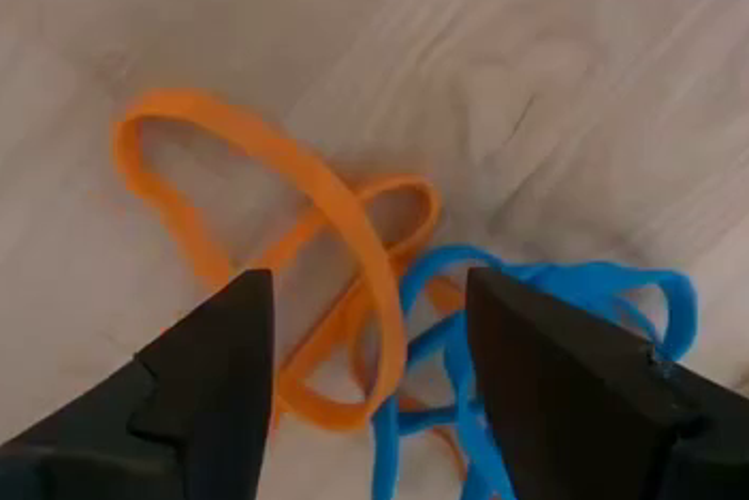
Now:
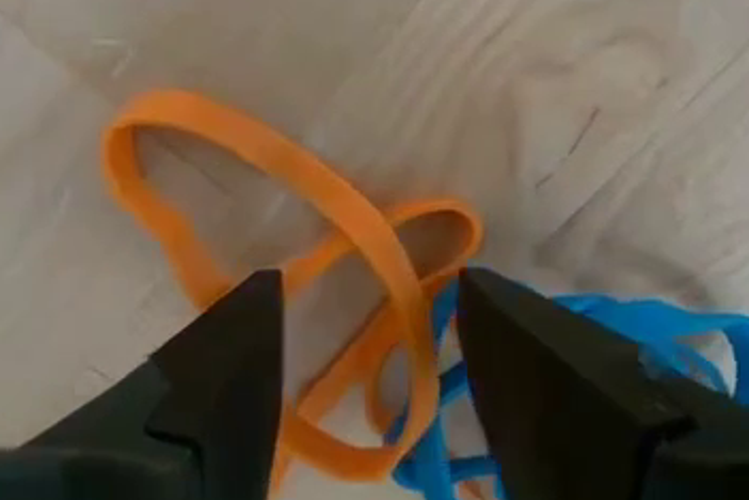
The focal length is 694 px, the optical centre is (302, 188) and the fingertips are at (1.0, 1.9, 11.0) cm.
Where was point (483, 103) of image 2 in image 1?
[435, 93]
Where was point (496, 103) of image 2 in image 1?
[446, 93]
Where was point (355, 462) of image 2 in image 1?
[337, 415]
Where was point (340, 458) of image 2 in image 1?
[325, 412]
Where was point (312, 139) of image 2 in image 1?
[291, 127]
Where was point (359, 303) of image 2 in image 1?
[336, 273]
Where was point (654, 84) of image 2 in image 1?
[581, 72]
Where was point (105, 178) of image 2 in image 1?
[115, 165]
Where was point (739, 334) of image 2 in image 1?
[673, 288]
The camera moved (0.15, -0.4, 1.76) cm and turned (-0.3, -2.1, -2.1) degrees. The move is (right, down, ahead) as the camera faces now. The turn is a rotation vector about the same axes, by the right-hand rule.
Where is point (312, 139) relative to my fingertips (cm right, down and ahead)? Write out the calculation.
Match in image 1: (291, 127)
Lens distortion: small
Corrected for the turn = (291, 127) rotated by (0.3, 2.1, 2.1) degrees = (319, 123)
Shift in y = 123 − 139 = -16 px
Pixels from centre = 123 − 188 = -65 px
Depth = (focal length × move down − pixels from centre × move ahead) ÷ shift = (694 × (-0.4) − (-65) × 1.76) ÷ (-16) = (-277.6 − (-114.4)) ÷ (-16) = -163.2 ÷ (-16) = 10.2 cm
Right of the camera = (x − centre x) × depth ÷ focal length = (312 − 302) × 10.2 ÷ 694 = 0.1 cm
Down from the camera = (y − centre y) × depth ÷ focal length = (139 − 188) × 10.2 ÷ 694 = -0.7 cm
From the fingertips = (right, down, depth) − fingertips = (0.1, -0.7, 10.2) − (1.0, 1.9, 11.0) = (-0.9, -2.6, -0.8) cm
Is that point where the fingertips would close? no
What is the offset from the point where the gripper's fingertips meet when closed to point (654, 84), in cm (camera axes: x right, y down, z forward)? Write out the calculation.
Match in image 1: (581, 72)
Lens distortion: small
Corrected for the turn = (581, 72) rotated by (0.3, 2.1, 2.1) degrees = (615, 77)
Shift in x = 615 − 654 = -39 px
Pixels from centre = 615 − 302 = 313 px
Depth = (focal length × move right − pixels from centre × move ahead) ÷ shift = (694 × 0.15 − 313 × 1.76) ÷ (-39) = (104.1 − 550.88) ÷ (-39) = -446.78 ÷ (-39) = 11.5 cm
Right of the camera = (x − centre x) × depth ÷ focal length = (654 − 302) × 11.5 ÷ 694 = 5.8 cm
Down from the camera = (y − centre y) × depth ÷ focal length = (84 − 188) × 11.5 ÷ 694 = -1.7 cm
From the fingertips = (right, down, depth) − fingertips = (5.8, -1.7, 11.5) − (1.0, 1.9, 11.0) = (4.8, -3.6, 0.5) cm
Is that point where the fingertips would close? no
